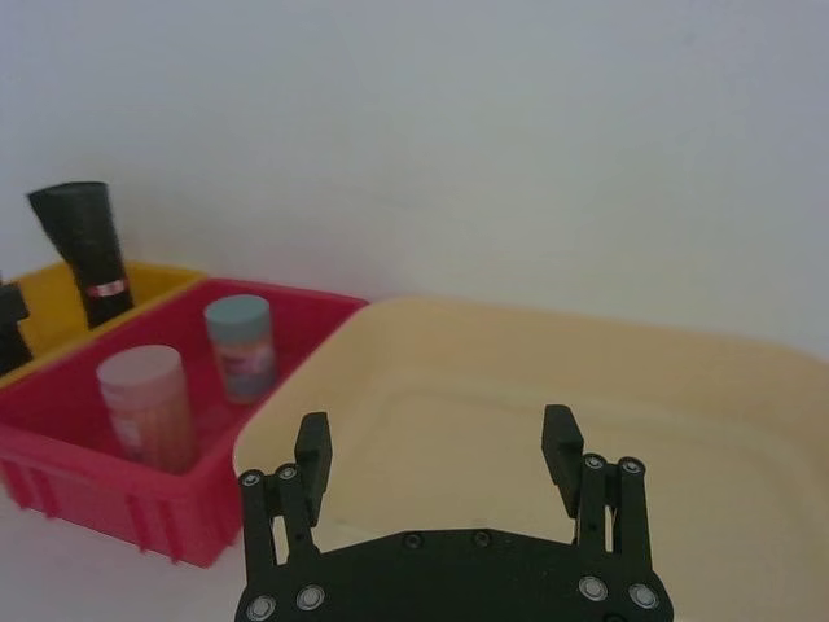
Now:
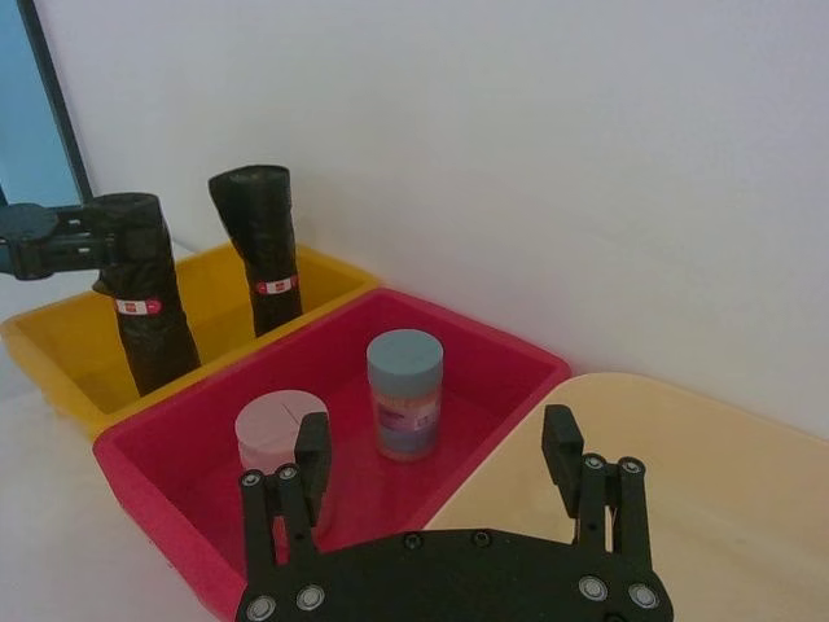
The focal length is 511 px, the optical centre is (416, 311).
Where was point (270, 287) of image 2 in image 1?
[101, 289]
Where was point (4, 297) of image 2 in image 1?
out of view
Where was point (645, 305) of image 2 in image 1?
[409, 245]
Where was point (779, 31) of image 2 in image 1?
[439, 54]
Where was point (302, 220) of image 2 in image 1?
[121, 236]
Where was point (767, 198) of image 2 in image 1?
[460, 157]
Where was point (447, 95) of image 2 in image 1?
[238, 110]
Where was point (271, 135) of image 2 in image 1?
[77, 160]
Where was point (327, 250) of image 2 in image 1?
[150, 258]
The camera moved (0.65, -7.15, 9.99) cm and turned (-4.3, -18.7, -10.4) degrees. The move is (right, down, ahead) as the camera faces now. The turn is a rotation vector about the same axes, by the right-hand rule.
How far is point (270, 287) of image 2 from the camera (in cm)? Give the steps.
In image 1: (101, 289)
Lens distortion: small
Corrected for the turn = (101, 289) rotated by (4.3, 18.7, 10.4) degrees = (307, 219)
Parallax in y = 219 - 287 = -68 px
Pixels from centre = 219 - 311 = -92 px
Depth = (focal length × move down - pixels from centre × move ahead) / parallax = (511 × (-7.15) - (-92) × 9.99) / (-68) = (-3653.65 - (-919.08)) / (-68) = -2734.57 / (-68) = 40.2 cm
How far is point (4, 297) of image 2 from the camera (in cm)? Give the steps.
In image 1: out of view, so can't triangulate
Depth ≈ 52.1 cm
